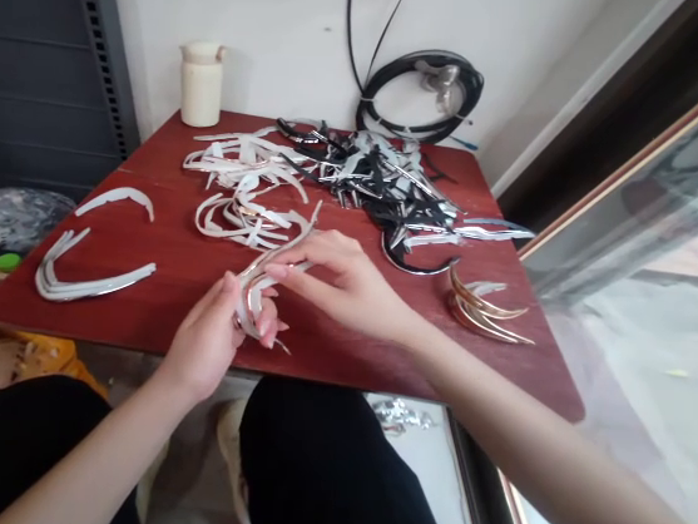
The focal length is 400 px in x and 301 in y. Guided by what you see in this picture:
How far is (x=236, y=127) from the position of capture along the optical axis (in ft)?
2.139

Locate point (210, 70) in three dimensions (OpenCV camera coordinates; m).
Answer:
(-0.211, -0.393, 0.524)

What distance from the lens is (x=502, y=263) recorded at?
56.7cm

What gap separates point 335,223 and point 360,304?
0.246m

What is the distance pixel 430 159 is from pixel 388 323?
538 millimetres

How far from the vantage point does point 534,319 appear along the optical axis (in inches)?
20.56

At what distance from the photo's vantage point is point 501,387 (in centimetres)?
32.9

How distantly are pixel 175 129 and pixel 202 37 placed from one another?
0.689 feet

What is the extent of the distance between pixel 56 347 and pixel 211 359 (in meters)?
0.426

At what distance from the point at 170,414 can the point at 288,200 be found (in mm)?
360

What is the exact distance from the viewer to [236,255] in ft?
1.508

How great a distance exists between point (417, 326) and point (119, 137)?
703mm

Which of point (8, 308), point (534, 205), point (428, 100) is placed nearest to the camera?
point (8, 308)

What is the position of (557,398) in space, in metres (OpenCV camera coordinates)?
(0.189, 0.161, 0.461)

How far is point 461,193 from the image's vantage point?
2.205ft

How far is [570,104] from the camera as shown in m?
0.621

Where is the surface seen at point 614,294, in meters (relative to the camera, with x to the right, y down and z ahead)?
(0.830, 0.112, 1.498)

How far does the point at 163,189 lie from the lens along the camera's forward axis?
1.639ft

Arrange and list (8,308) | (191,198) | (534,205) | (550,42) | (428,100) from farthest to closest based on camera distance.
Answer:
1. (534,205)
2. (428,100)
3. (550,42)
4. (191,198)
5. (8,308)

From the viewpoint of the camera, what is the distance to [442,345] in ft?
1.080

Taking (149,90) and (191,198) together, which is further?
(149,90)

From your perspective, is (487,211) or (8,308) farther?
(487,211)
